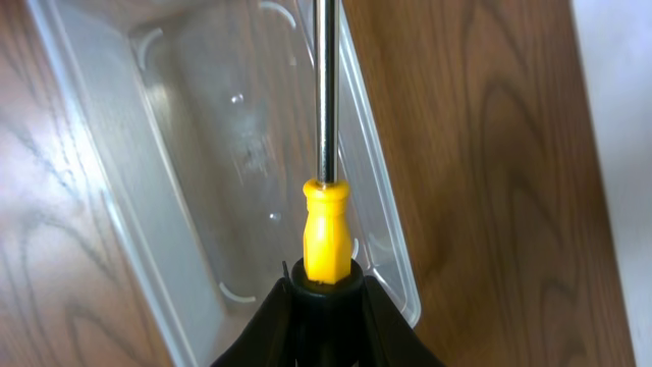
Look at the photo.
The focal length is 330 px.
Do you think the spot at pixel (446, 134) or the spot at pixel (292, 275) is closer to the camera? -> spot at pixel (292, 275)
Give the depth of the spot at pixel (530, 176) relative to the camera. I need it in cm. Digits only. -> 36.5
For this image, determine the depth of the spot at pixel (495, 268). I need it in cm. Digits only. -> 37.5
